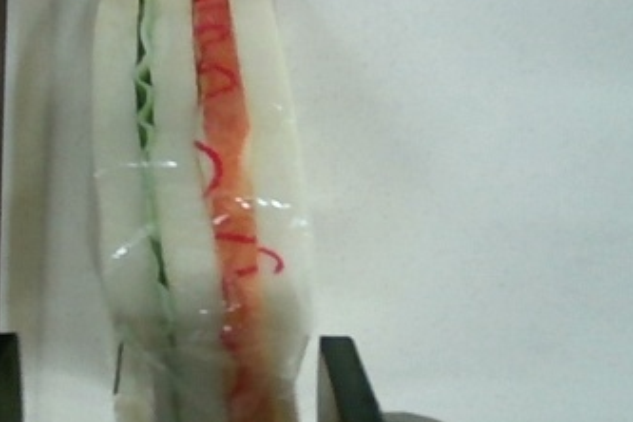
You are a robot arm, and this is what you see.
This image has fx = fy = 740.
> State the lateral offset of the tray at [554, 16] with respect to the gripper tips.
[A] 10.9 cm right [B] 10.9 cm left
A
> camera to the tray at [554, 16] distance pls
[A] 33.4 cm [B] 21.6 cm [C] 79.5 cm [D] 51.5 cm
B
